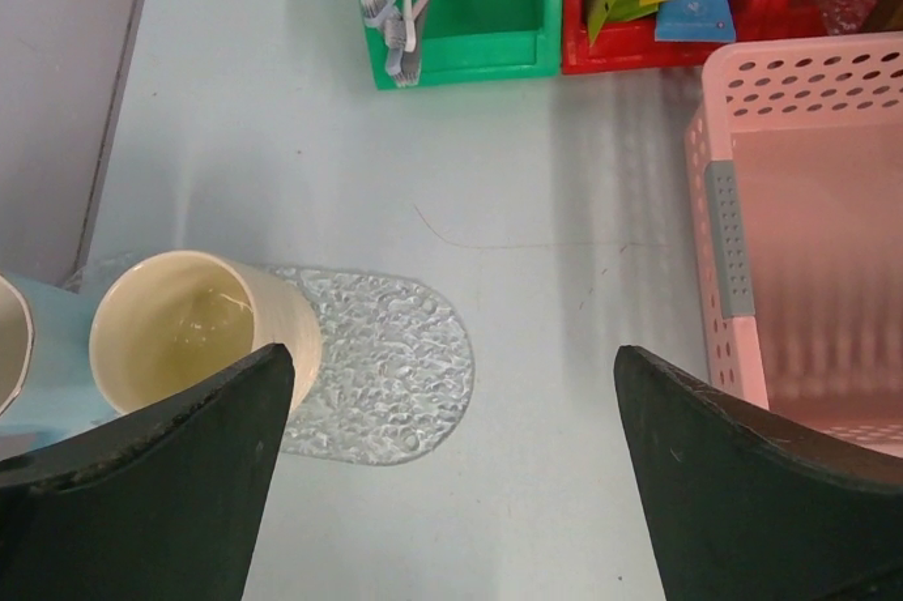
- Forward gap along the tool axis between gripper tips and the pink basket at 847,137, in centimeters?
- Around 22.5 centimeters to go.
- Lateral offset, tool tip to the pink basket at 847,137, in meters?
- Roughly 0.255 meters to the right for the pink basket at 847,137.
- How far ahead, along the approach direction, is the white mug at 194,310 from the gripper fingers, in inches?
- 5.5 inches in the pointing direction.
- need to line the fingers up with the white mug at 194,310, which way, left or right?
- Pretty sure it's left.
